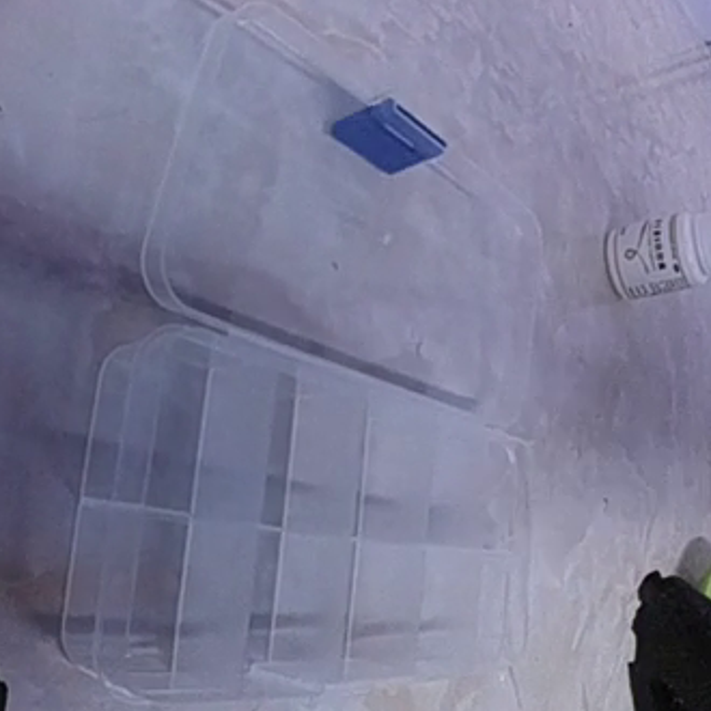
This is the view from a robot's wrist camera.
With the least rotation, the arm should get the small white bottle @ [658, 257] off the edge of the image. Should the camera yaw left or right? Left
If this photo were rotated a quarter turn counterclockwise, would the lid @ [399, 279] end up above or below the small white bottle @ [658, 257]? Below
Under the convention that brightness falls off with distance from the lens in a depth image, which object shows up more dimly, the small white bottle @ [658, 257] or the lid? The small white bottle
